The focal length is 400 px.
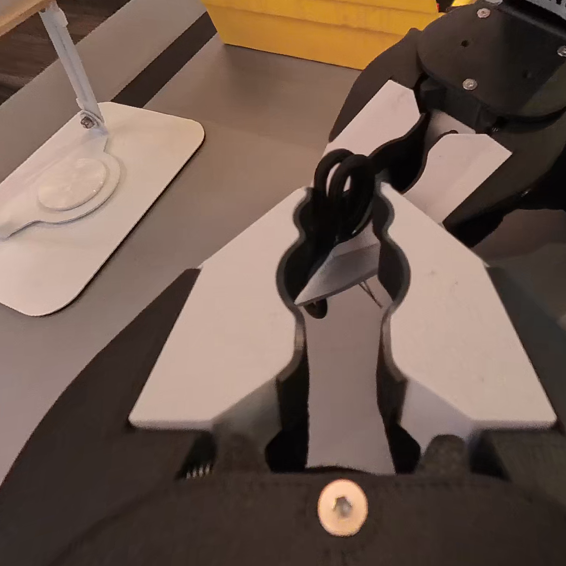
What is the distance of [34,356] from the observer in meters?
0.334

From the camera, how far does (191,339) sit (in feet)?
0.269

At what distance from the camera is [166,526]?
5.5 cm

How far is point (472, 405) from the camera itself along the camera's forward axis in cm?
6.4

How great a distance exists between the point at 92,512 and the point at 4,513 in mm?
11

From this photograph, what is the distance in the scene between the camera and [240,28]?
43.9cm

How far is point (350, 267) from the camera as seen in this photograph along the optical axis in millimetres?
150

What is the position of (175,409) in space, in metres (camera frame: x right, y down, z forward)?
(-0.016, 0.019, 0.071)

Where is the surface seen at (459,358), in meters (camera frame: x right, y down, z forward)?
(0.033, 0.013, 0.071)

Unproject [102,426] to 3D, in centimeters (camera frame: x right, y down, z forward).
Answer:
(-2.6, 2.1, 7.1)

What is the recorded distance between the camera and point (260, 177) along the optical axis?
0.363 meters

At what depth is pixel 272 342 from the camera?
7.9cm

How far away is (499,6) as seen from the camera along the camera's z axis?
152mm
